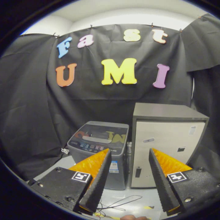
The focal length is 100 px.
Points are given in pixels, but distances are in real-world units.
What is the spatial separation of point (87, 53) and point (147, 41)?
0.608 m

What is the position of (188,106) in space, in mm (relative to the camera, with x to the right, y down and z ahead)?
(760, -44, 733)

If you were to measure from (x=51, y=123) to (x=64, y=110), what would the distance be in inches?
10.73

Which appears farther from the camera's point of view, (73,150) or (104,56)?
(104,56)

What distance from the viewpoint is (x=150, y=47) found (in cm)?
68.6

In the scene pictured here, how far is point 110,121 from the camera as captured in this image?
99.9cm

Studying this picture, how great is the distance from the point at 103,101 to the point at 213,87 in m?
1.033

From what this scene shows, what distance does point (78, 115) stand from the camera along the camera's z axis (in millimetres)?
1064

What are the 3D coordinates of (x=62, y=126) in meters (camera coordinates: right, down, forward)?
(-0.622, 0.235, 1.148)

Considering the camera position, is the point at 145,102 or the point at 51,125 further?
the point at 51,125

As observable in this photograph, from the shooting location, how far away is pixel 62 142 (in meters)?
1.183

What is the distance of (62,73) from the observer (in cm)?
92.3

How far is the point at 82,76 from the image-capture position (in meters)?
0.913

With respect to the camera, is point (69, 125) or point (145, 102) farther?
point (69, 125)

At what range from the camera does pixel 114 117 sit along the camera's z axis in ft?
3.200

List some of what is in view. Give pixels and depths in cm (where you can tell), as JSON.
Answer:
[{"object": "white table", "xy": [135, 195]}, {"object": "pale door", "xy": [166, 146], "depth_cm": 29.4}, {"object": "small grey washing machine", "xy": [99, 143]}]

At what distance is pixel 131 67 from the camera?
790mm

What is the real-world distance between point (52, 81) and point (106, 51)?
0.698 m
